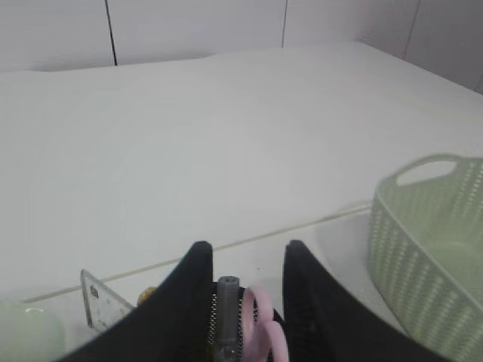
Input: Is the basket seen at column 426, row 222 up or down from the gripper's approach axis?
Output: down
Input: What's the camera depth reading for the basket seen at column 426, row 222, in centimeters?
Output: 36.6
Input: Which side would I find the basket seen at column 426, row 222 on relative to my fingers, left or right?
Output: right
